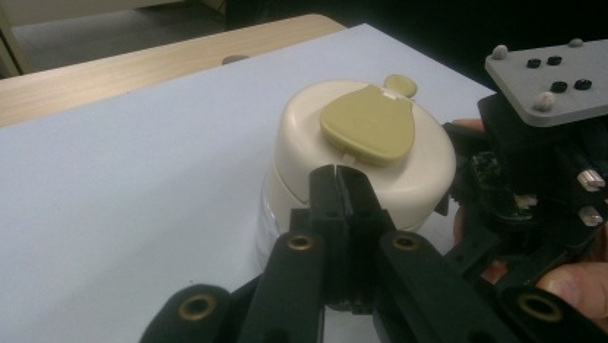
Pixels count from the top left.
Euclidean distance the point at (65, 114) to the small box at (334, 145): not in this picture
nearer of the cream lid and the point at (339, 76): the cream lid
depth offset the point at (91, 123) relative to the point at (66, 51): -1120mm
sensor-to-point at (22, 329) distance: 160mm
